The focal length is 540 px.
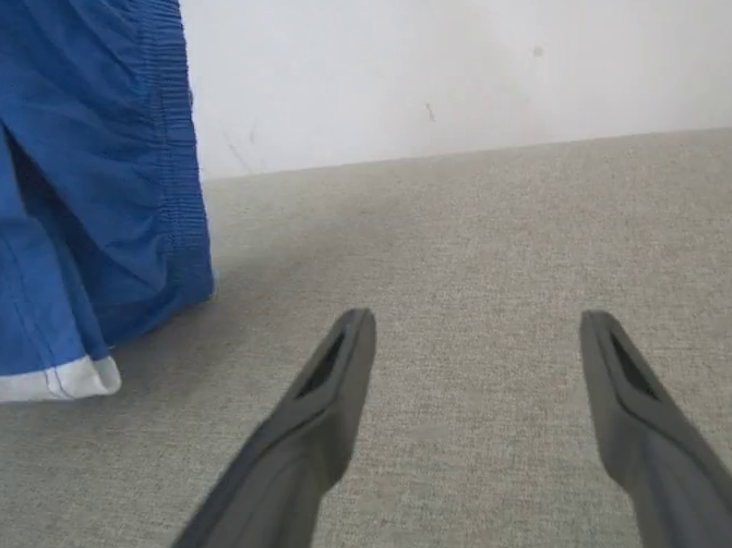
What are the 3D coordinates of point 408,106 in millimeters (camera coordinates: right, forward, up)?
(45, 584, 183)

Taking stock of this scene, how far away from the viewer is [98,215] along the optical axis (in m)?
0.23

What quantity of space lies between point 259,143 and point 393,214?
378 mm

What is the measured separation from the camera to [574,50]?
1.582ft

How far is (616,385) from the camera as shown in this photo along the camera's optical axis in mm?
80

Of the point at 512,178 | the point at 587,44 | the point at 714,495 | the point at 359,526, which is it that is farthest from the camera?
the point at 587,44

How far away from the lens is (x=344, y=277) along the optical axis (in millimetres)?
309

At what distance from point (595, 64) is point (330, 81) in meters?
0.28

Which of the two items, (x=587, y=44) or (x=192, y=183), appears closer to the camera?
(x=192, y=183)

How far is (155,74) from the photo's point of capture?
0.787 ft

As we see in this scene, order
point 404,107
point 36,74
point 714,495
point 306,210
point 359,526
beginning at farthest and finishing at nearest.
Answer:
1. point 404,107
2. point 306,210
3. point 36,74
4. point 359,526
5. point 714,495

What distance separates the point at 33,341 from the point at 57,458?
77 millimetres

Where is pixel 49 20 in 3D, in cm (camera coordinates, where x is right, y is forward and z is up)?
(-11.1, 21.0, 9.0)

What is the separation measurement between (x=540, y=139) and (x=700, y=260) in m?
0.35

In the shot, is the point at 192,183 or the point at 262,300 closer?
the point at 192,183

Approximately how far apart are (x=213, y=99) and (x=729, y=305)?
0.61m

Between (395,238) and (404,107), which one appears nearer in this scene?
(395,238)

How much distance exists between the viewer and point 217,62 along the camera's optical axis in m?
0.64

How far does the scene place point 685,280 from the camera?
226 mm

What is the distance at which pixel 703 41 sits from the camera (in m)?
0.43

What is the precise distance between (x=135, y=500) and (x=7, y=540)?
57 millimetres

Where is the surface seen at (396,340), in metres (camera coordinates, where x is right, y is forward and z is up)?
(0.014, 0.253, -0.031)

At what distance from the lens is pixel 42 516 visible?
0.813 feet
